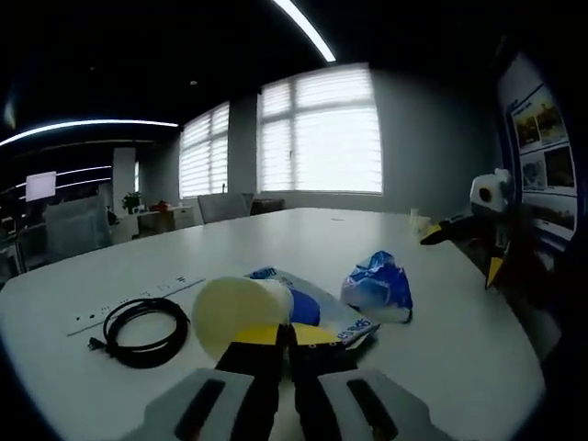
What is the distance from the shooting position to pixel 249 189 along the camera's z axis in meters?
2.918

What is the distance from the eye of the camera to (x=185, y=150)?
3880 millimetres

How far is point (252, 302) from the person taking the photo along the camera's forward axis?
11.0cm

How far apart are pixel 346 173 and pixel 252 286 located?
7.490 feet

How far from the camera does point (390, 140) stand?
1.766 m

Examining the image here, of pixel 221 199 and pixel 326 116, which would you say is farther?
pixel 326 116

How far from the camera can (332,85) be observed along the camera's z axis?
1.963 meters

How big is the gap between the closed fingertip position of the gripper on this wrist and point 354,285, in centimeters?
14.1

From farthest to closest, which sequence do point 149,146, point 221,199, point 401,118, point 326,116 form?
point 149,146 > point 326,116 > point 401,118 > point 221,199

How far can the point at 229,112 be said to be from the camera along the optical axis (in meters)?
2.899

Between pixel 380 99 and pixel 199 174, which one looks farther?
pixel 199 174

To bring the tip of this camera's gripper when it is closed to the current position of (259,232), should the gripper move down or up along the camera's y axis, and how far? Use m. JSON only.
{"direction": "up", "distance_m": 0.055}

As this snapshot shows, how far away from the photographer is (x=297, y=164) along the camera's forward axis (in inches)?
97.79

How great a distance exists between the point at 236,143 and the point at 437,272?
3272 mm

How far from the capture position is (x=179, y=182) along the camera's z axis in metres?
4.067

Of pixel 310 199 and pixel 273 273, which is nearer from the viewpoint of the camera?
pixel 273 273

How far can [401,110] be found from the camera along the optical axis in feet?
5.252

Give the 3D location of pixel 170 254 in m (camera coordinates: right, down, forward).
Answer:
(-0.349, 0.058, 0.492)

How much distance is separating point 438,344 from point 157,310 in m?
0.375

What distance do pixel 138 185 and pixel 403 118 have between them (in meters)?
7.555

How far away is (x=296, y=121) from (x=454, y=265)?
2.599 meters

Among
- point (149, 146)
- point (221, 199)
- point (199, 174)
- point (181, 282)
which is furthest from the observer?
point (149, 146)

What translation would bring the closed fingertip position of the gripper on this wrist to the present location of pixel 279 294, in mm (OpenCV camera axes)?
(-4, -10, 0)

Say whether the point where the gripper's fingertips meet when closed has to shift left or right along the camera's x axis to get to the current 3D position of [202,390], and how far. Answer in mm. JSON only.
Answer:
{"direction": "left", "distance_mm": 26}

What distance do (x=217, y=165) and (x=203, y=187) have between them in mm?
618

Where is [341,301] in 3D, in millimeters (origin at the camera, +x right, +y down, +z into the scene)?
(68, 89, 239)

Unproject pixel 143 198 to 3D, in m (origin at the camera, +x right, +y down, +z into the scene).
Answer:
(-5.018, -1.212, 5.240)
